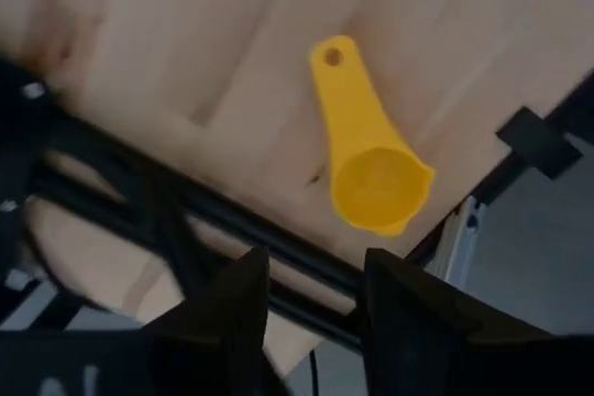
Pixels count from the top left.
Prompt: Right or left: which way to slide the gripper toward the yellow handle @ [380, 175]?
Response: Right.

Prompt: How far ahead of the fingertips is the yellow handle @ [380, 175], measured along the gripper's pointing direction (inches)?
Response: 5.9 in.

